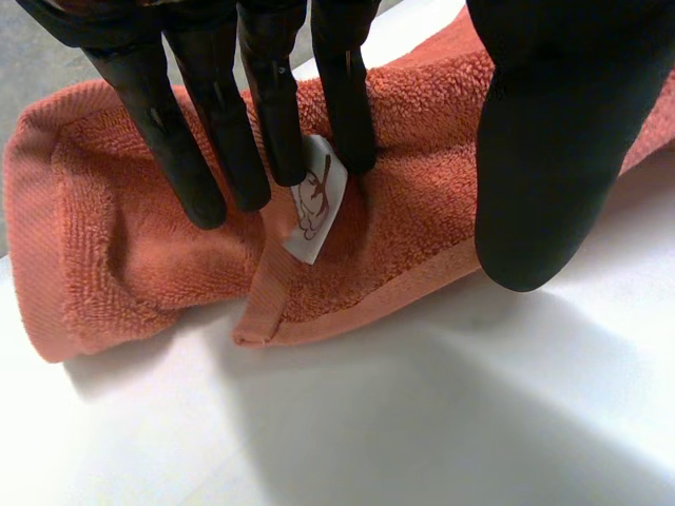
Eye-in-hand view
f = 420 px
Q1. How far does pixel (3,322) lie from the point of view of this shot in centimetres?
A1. 27.5

